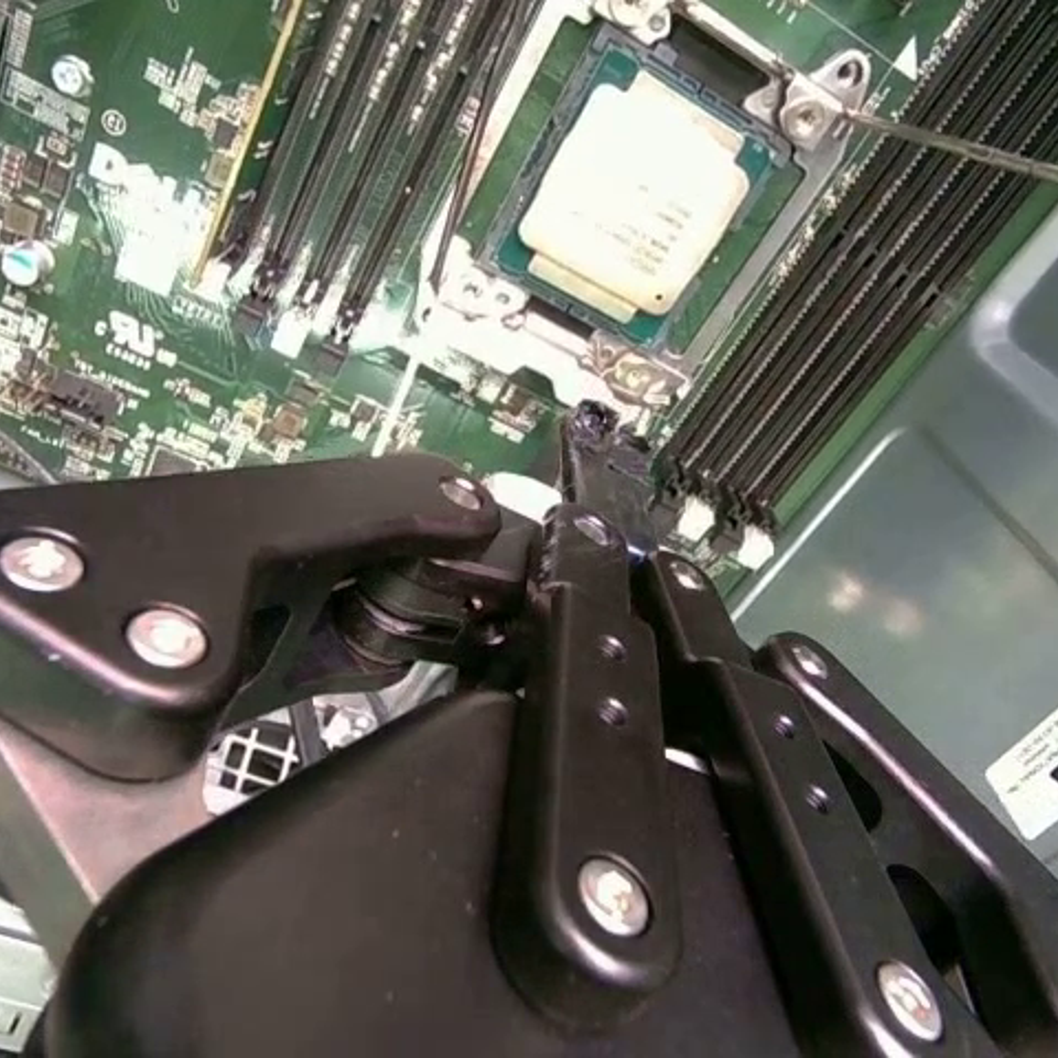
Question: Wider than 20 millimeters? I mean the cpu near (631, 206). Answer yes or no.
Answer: yes

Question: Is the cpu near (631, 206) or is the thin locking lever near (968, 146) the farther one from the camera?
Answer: cpu

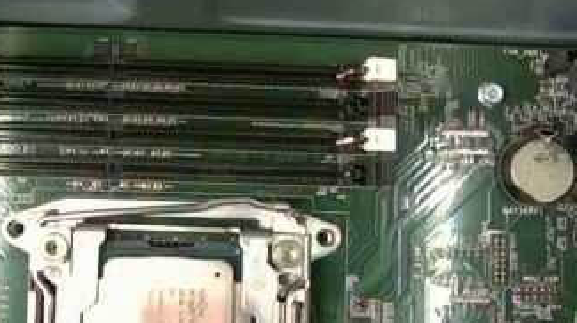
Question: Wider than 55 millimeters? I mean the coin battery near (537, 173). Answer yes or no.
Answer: no

